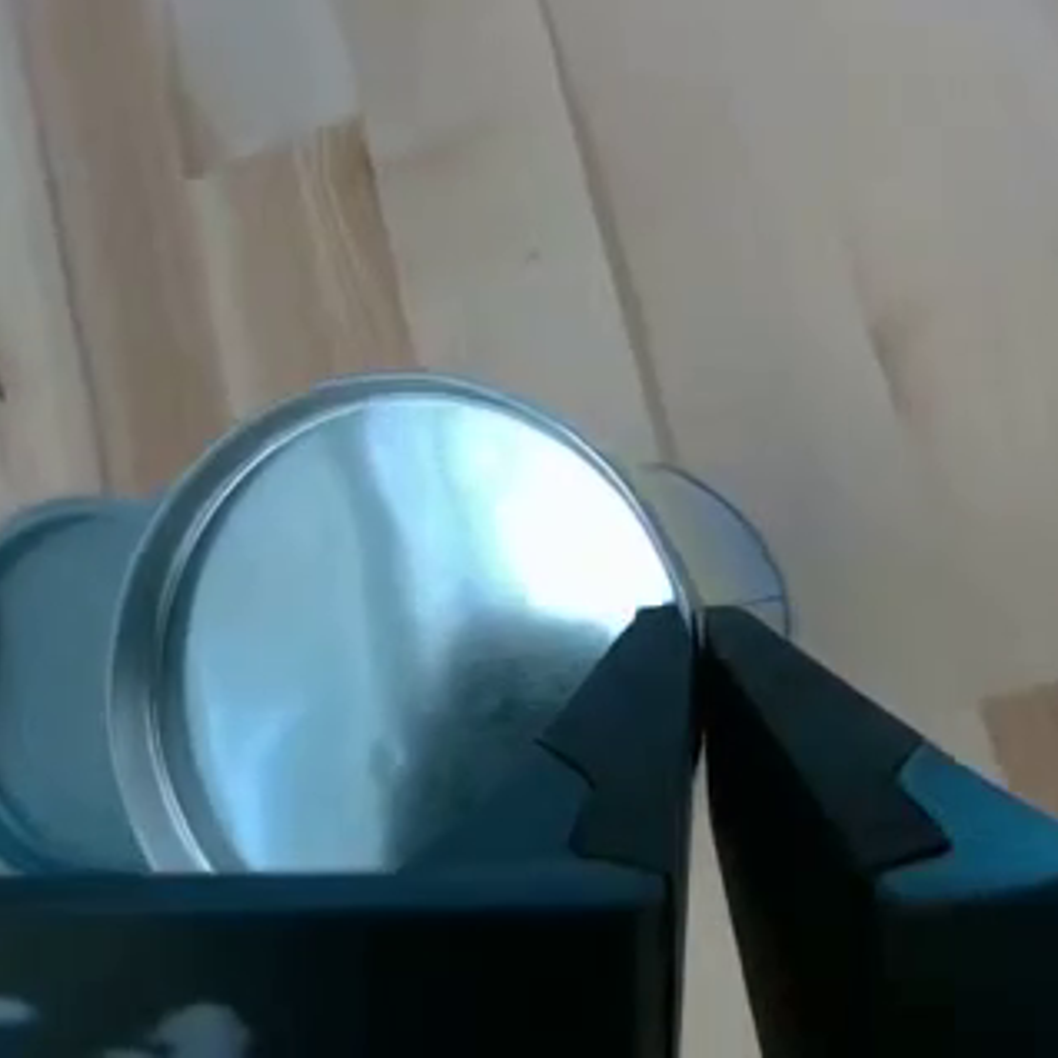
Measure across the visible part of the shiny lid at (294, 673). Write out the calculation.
True span ≈ 6.5 cm
Opposite edges: (134, 822), (562, 427)
Span in the image = √((562 - 134)² + (822 - 427)²) = 582 px
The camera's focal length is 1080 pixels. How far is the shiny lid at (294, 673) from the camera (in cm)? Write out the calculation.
Depth = focal length · true span / span in the image = 1080 · 6.5 / 582 = 12.1 cm
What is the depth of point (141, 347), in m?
0.235
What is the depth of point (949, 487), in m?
0.189
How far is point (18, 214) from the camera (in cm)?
24.5
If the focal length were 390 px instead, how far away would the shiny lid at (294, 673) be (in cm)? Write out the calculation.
Depth = focal length · true span / span in the image = 390 · 6.5 / 582 = 4.4 cm
